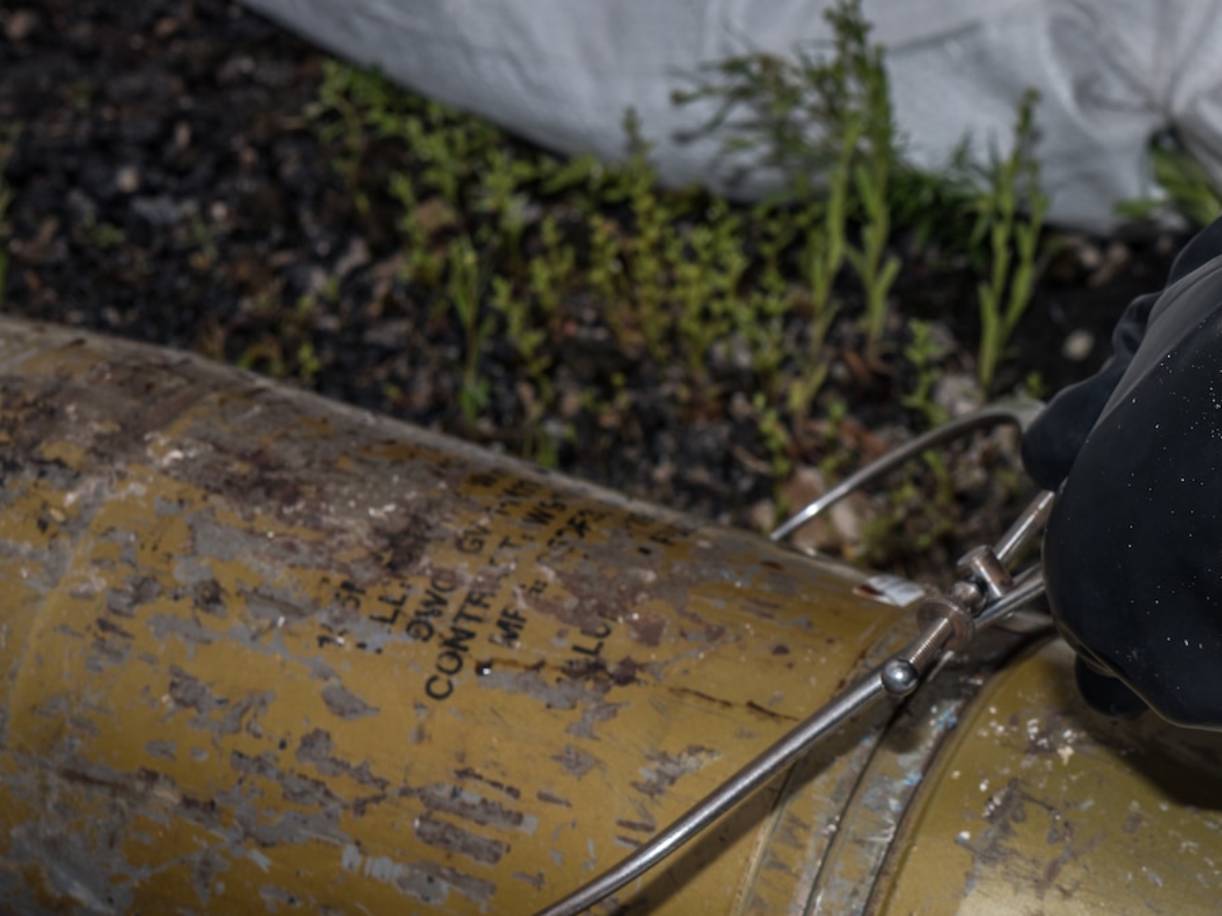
The actual distance between the bent metal wire at pixel (890, 680) and the small green weed at pixel (1008, 239) is close to 34.1 centimetres.
Looking at the bent metal wire at pixel (890, 680) and the small green weed at pixel (1008, 239), the one further back is the small green weed.
